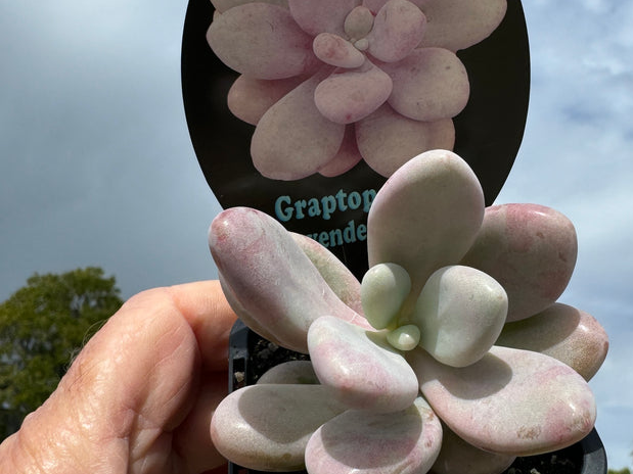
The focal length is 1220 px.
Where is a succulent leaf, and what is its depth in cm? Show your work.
Position in the image: (508, 399)
Edge pixels: (420, 383), (594, 416)
Apparent span = √((594 - 420)² + (416 - 383)²) = 177 px
Physical span ≈ 2.8 cm
Distance = focal length × physical span / apparent span = 1220 × 2.8 / 177 = 19.3 cm
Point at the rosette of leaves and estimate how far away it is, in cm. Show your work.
Position in the image: (409, 340)
Edge pixels: (222, 401), (590, 316)
Apparent span = √((590 - 222)² + (401 - 316)²) = 378 px
Physical span ≈ 6.1 cm
Distance = focal length × physical span / apparent span = 1220 × 6.1 / 378 = 19.7 cm
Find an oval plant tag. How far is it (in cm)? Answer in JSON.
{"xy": [351, 43], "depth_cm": 25.2}
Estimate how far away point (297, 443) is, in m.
0.20
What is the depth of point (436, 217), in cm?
19.9
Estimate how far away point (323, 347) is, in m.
0.18
